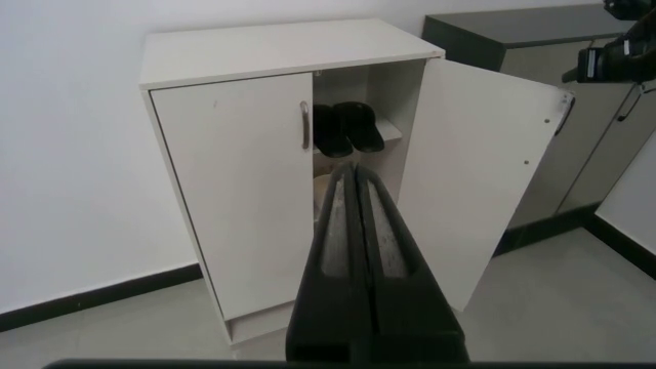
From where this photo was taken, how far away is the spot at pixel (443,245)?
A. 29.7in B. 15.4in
A. 29.7in
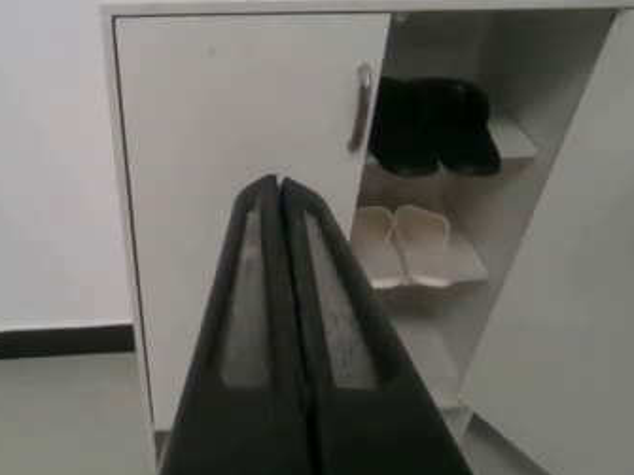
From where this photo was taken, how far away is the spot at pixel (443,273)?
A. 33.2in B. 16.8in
A. 33.2in
